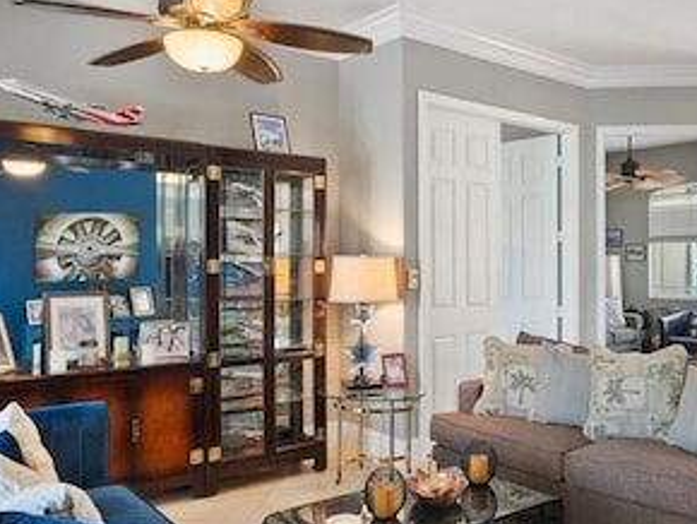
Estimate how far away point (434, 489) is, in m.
2.67
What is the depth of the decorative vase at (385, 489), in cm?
254.9
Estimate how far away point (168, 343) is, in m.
3.88
